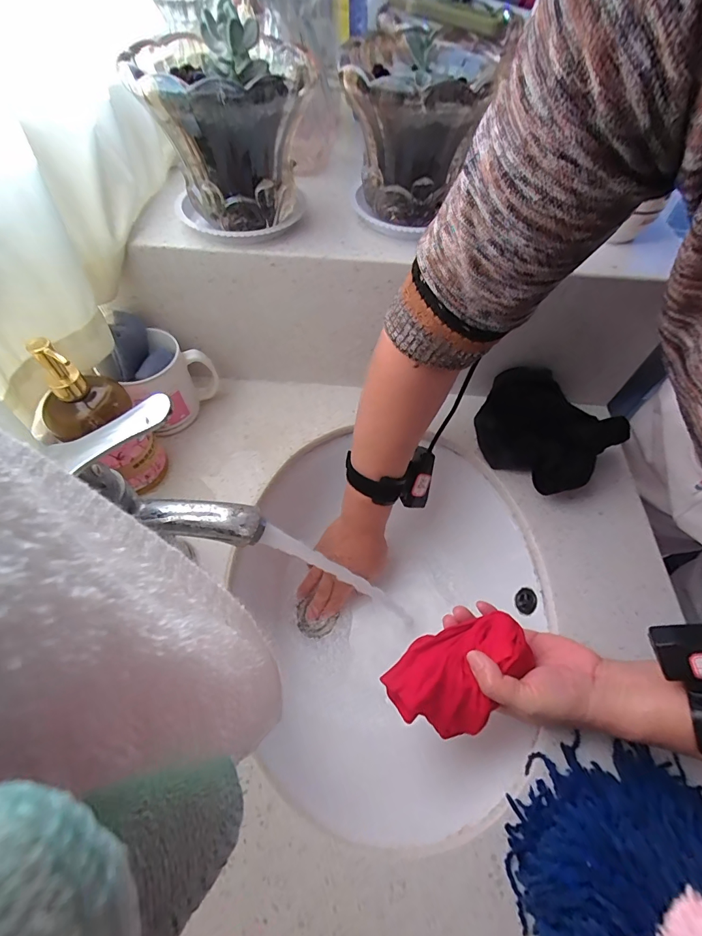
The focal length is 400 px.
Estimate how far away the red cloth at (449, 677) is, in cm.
34.4
